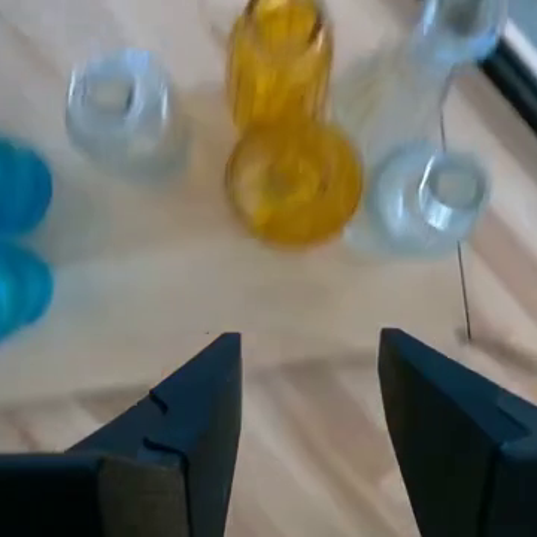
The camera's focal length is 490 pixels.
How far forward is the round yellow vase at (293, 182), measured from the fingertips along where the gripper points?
That'd be 13.8 cm.

